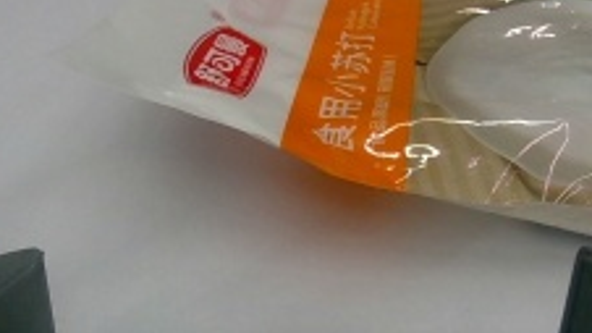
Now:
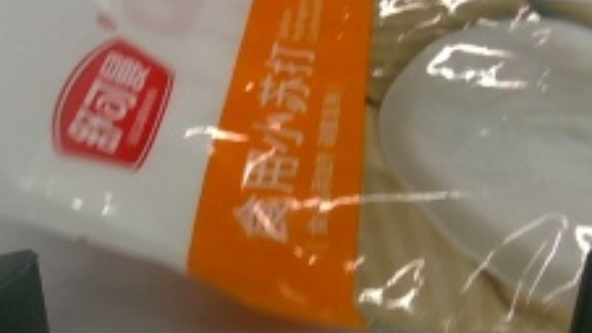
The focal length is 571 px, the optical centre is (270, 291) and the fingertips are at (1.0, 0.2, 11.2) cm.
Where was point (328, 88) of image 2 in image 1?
[385, 57]
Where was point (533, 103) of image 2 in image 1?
[553, 53]
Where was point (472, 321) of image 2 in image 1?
[503, 199]
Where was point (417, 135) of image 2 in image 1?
[457, 79]
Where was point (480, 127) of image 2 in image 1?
[508, 71]
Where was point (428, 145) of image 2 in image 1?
[465, 85]
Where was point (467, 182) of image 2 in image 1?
[497, 105]
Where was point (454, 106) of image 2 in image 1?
[488, 60]
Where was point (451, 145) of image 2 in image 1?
[484, 84]
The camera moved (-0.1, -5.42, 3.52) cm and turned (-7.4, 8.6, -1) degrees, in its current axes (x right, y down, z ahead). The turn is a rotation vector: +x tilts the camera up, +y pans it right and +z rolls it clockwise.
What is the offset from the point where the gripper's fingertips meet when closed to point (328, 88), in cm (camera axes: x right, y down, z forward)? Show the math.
Match in image 1: (385, 57)
Lens distortion: small
Without the rotation = (385, 57) rotated by (7.4, -8.6, 1) degrees = (307, -27)
Shift in y = -27 - 88 = -115 px
Pixels from centre = -27 - 291 = -318 px
Depth = (focal length × move down - pixels from centre × move ahead) / shift = (571 × (-5.42) - (-318) × 3.52) / (-115) = (-3094.82 - (-1119.36)) / (-115) = -1975.46 / (-115) = 17.2 cm
Right of the camera = (x - centre x) × depth / focal length = (328 - 270) × 17.2 / 571 = 1.7 cm
Down from the camera = (y - centre y) × depth / focal length = (88 - 291) × 17.2 / 571 = -6.1 cm
From the fingertips = (right, down, depth) - fingertips = (1.7, -6.1, 17.2) - (1.0, 0.2, 11.2) = (0.7, -6.3, 6.0) cm
Between the fingers? no
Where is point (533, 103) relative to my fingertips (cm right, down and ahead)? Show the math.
Match in image 1: (553, 53)
Lens distortion: small
Without the rotation = (553, 53) rotated by (7.4, -8.6, 1) degrees = (471, -16)
Shift in y = -16 - 103 = -119 px
Pixels from centre = -16 - 291 = -307 px
Depth = (focal length × move down - pixels from centre × move ahead) / shift = (571 × (-5.42) - (-307) × 3.52) / (-119) = (-3094.82 - (-1080.64)) / (-119) = -2014.18 / (-119) = 16.9 cm
Right of the camera = (x - centre x) × depth / focal length = (533 - 270) × 16.9 / 571 = 7.8 cm
Down from the camera = (y - centre y) × depth / focal length = (103 - 291) × 16.9 / 571 = -5.6 cm
From the fingertips = (right, down, depth) - fingertips = (7.8, -5.6, 16.9) - (1.0, 0.2, 11.2) = (6.8, -5.8, 5.7) cm
Between the fingers? no
